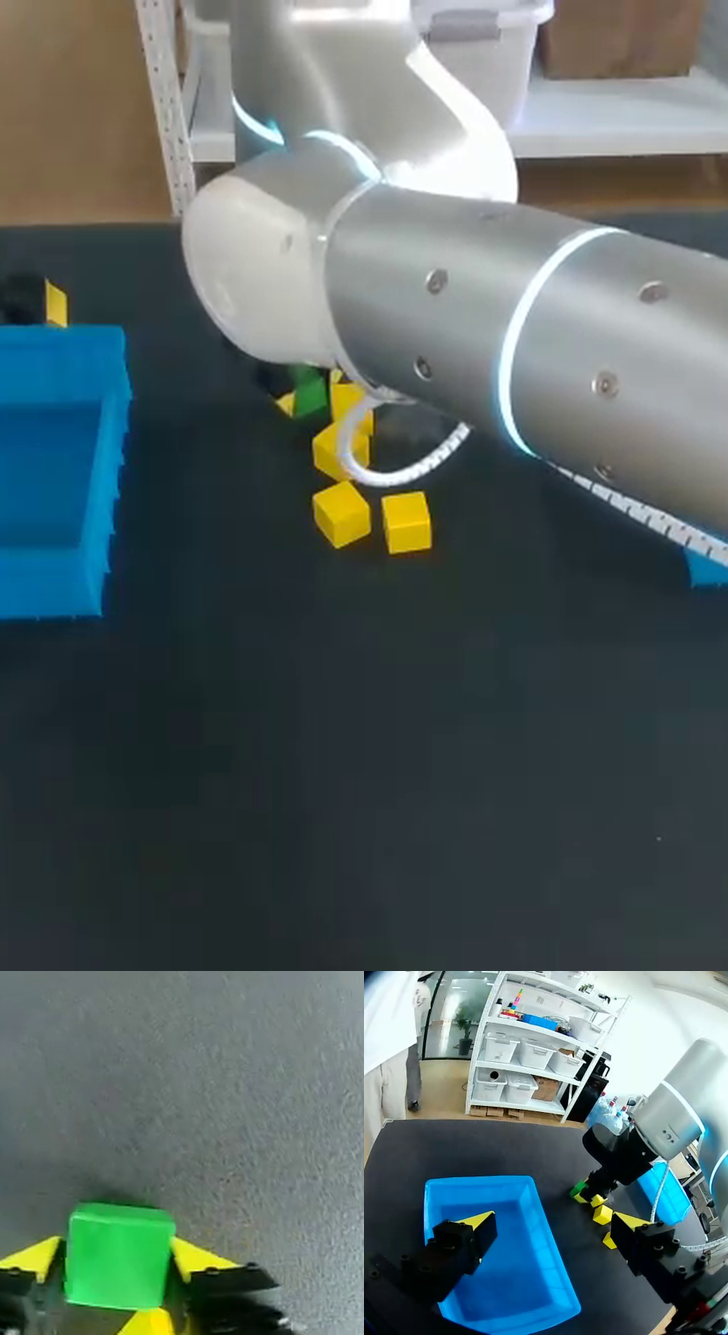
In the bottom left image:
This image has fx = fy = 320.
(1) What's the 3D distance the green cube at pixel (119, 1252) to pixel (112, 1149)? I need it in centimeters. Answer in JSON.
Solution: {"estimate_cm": 4.0}
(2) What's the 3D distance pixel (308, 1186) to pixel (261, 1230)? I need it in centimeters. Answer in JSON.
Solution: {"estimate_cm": 2.6}
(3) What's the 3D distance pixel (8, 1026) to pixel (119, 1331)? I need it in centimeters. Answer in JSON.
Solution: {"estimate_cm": 13.0}
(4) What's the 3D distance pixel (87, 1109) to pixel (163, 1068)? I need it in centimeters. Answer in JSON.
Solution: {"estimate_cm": 3.2}
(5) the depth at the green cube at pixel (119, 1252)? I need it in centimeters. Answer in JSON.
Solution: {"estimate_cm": 8.7}
